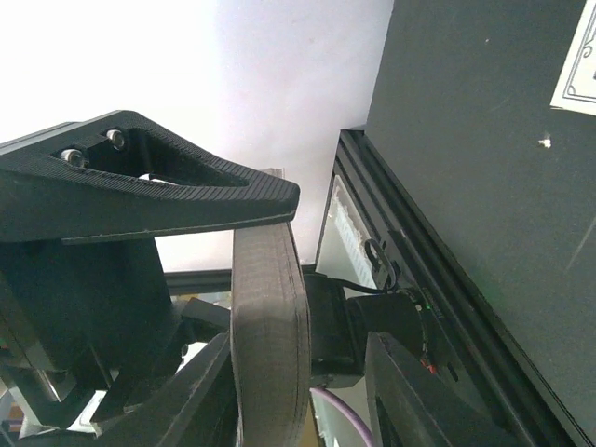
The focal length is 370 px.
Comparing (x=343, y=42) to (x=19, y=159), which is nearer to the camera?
(x=19, y=159)

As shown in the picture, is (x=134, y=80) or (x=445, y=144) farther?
(x=134, y=80)

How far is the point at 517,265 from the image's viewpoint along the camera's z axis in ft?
0.74

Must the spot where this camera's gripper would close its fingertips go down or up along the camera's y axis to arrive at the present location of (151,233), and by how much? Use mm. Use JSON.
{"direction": "up", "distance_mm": 31}

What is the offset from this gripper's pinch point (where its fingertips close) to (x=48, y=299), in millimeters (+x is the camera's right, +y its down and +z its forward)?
(-77, -11, 14)

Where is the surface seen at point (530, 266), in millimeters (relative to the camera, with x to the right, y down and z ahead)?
(142, 25, 217)

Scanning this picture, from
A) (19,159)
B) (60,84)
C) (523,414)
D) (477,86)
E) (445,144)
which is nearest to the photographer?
(19,159)

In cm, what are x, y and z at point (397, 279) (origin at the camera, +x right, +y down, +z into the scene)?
(10.0, 5.3, 35.2)

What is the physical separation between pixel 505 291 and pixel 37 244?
25.3 centimetres

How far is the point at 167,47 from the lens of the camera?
43.1 cm

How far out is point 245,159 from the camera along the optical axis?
0.55m

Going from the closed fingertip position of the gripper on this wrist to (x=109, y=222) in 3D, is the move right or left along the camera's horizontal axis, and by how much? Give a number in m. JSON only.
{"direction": "left", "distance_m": 0.050}

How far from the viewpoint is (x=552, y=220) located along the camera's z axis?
20.0 centimetres

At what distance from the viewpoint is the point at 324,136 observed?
0.54 metres

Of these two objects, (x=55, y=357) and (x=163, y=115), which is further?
(x=163, y=115)

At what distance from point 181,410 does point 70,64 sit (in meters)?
0.50

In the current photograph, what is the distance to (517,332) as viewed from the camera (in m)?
0.23

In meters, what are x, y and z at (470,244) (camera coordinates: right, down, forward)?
(0.131, 0.015, 0.270)

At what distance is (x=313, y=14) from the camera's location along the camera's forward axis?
43.1cm

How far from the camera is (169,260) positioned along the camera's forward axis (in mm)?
636

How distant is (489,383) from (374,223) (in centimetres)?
21.5

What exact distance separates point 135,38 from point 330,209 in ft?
1.17

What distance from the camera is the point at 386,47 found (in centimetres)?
39.2

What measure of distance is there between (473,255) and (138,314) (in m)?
0.23

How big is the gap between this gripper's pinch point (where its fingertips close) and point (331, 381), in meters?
0.20

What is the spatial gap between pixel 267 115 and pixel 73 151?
16.92 inches

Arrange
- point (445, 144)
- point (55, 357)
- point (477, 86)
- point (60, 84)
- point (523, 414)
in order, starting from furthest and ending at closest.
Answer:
point (60, 84)
point (445, 144)
point (477, 86)
point (523, 414)
point (55, 357)
